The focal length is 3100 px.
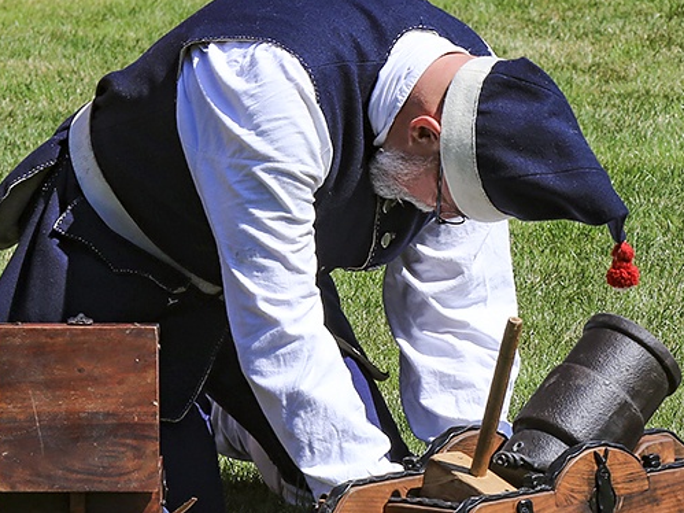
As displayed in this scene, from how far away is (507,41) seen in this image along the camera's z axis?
20.5m

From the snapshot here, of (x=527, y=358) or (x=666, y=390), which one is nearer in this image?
(x=666, y=390)

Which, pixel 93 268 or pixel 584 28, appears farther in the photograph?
pixel 584 28

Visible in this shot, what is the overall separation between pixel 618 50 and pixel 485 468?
1307 cm

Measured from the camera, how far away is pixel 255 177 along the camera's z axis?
20.4 ft

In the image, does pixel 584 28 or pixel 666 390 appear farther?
pixel 584 28

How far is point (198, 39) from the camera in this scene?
6471mm

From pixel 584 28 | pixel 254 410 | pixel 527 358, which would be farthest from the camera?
pixel 584 28

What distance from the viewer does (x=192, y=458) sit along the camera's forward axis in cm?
746

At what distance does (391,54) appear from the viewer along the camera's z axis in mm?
6515

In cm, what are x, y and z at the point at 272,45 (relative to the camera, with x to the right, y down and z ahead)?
(-14, -43, 632)

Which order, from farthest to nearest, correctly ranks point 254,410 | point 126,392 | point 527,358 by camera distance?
point 527,358, point 254,410, point 126,392

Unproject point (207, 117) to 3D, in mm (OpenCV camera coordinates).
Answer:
(-273, -283, 6319)

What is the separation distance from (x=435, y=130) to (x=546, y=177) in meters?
0.32

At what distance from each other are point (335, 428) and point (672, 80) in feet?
37.8

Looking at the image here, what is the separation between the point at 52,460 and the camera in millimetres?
6228

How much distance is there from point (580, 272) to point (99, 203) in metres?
4.97

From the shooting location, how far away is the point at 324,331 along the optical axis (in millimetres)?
6514

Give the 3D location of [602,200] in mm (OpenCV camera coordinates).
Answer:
(514, -110, 6128)

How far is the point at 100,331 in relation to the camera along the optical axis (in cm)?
631

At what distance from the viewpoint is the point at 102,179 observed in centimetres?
715

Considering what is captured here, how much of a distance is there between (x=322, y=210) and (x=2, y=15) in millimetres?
18790

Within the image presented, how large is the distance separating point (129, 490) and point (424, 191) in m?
0.92
